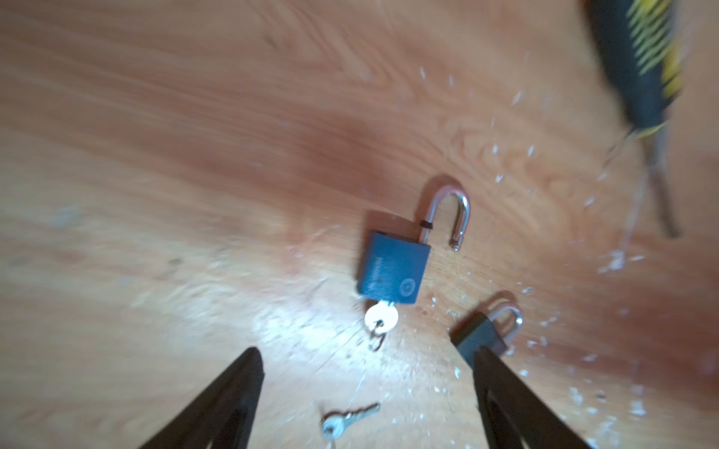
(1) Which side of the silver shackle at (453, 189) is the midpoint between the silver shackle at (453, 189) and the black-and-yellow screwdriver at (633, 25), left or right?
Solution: right
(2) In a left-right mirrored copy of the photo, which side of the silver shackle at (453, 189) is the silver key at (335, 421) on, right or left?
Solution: right
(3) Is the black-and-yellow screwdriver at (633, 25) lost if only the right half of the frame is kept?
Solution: no
